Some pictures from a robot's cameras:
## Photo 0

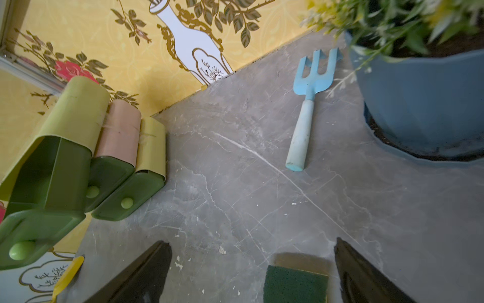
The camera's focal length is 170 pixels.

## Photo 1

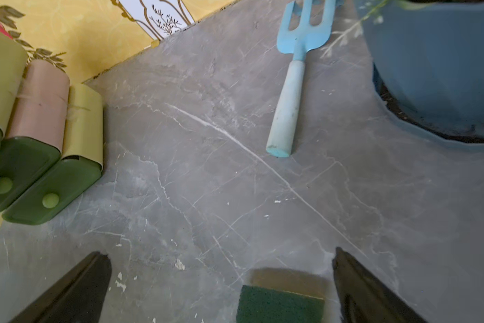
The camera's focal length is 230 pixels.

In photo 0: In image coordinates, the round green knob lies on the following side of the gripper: left.
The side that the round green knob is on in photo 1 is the left.
